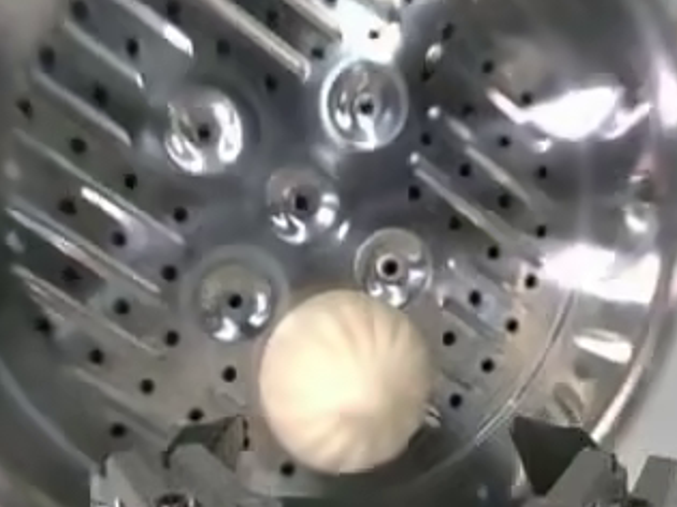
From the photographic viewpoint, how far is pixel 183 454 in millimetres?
175

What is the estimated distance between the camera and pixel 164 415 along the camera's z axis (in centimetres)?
29.5

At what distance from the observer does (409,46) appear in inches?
12.67

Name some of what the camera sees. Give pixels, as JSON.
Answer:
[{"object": "baozi", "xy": [342, 383]}]

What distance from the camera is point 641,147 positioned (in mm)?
307

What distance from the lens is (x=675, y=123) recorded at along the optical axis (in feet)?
0.973

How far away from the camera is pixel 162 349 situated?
0.295 meters

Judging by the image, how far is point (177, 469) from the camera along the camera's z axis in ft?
0.550
